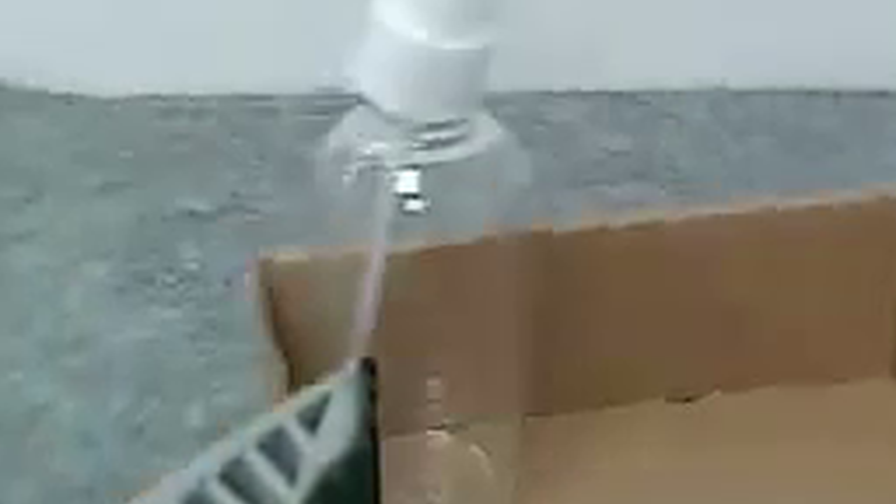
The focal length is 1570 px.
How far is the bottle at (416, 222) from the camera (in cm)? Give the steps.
Actual span ≈ 3.6 cm
Edges: (327, 222), (512, 222)
Span in pixels = 512 − 327 = 185 px
Distance = focal length × actual span / span in pixels = 1570 × 3.6 / 185 = 30.6 cm
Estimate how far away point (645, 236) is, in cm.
35.3
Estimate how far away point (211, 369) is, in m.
0.383
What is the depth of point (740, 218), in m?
0.358
